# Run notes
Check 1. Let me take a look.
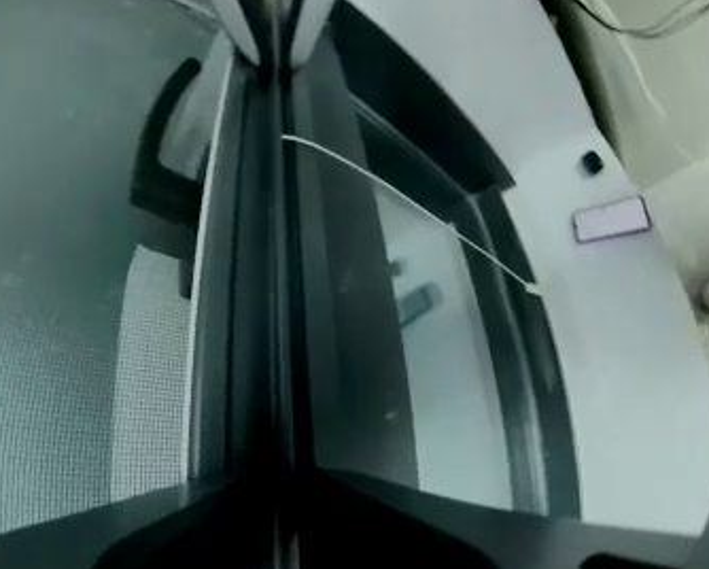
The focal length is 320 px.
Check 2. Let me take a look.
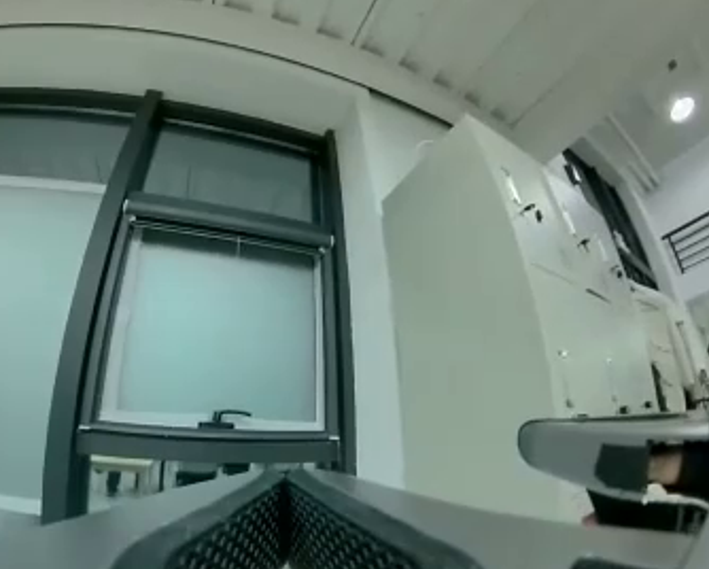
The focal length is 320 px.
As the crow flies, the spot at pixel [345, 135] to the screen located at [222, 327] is 113.0 cm.
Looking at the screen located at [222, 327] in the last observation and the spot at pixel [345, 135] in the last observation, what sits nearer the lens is the screen located at [222, 327] in the last observation.
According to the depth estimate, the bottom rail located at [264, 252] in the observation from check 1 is 13.6 cm from the camera.
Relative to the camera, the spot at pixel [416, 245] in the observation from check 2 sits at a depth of 93.8 cm.
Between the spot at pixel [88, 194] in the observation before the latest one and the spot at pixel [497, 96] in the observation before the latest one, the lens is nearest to the spot at pixel [88, 194] in the observation before the latest one.
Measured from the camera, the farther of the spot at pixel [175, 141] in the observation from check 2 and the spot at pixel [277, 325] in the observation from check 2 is the spot at pixel [175, 141] in the observation from check 2.
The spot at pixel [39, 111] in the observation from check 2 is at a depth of 103.9 cm.
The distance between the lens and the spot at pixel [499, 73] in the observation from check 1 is 58.6 cm.
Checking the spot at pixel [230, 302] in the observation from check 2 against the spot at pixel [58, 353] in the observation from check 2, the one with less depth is the spot at pixel [58, 353] in the observation from check 2.
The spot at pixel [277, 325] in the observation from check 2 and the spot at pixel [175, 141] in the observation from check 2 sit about 107.8 cm from each other.
